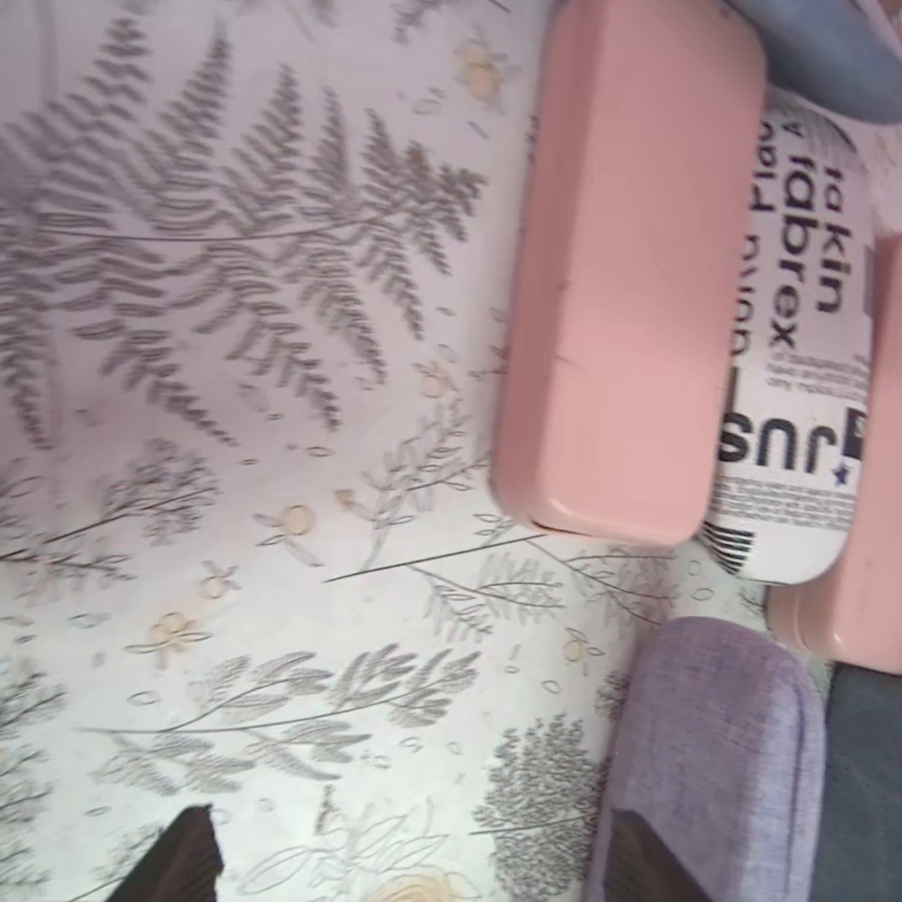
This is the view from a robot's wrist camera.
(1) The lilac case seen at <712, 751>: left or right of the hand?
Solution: Right.
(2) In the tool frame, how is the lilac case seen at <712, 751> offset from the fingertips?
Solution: Right 3.3 inches, down 2.5 inches, forward 2.7 inches.
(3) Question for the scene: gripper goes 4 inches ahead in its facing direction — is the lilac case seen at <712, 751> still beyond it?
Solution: No.
